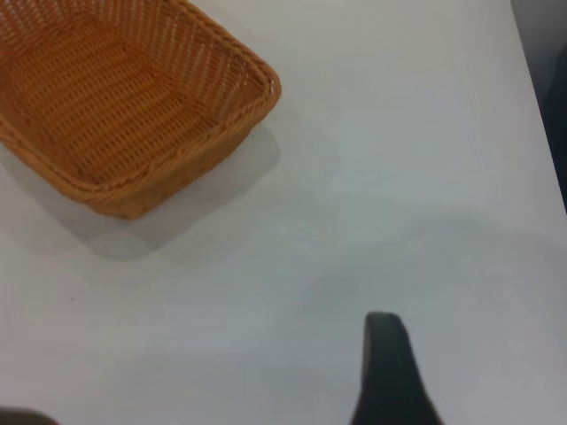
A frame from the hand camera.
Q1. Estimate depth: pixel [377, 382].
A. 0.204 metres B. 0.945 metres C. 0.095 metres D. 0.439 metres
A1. C

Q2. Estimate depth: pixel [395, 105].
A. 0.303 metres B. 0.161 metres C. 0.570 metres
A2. C

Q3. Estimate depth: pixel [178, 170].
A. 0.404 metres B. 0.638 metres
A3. A

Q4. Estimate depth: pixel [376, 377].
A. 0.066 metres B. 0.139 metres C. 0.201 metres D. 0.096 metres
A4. D

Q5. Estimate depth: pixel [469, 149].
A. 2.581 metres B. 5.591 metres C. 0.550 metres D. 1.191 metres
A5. C

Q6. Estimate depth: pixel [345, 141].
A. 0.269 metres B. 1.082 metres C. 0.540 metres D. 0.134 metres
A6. C

